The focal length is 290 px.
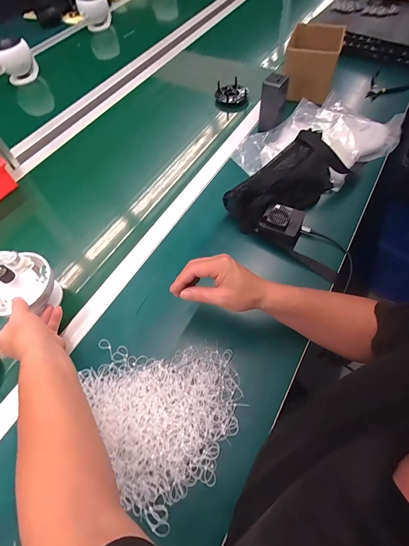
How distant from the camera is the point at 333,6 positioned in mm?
991

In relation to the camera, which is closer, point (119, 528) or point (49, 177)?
point (119, 528)

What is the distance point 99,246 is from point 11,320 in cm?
24.8

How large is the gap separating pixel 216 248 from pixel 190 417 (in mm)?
329

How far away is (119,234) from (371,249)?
0.906 metres

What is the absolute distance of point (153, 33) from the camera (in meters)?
1.479

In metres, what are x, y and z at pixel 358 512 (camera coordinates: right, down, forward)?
(0.097, 0.151, 0.181)

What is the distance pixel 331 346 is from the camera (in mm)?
457

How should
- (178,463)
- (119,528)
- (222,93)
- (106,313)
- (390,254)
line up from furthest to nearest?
(390,254) > (222,93) > (106,313) > (178,463) > (119,528)

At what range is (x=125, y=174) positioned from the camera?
3.022ft

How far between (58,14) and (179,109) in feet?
2.689

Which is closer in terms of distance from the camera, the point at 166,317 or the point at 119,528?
the point at 119,528

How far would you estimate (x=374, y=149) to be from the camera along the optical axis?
2.374 feet

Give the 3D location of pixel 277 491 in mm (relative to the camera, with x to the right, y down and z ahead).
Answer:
(70, 208, 275)

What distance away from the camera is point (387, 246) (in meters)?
1.020

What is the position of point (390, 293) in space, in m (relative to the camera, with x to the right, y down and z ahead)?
(0.741, 0.081, 1.137)

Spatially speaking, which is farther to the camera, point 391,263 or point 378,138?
point 391,263

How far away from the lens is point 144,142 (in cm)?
87.9

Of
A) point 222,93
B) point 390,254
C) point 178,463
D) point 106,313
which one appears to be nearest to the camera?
point 178,463

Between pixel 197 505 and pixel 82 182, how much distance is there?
873mm

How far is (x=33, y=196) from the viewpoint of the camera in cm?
87.9

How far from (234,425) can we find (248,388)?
0.204 ft

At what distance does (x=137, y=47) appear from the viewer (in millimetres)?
1506
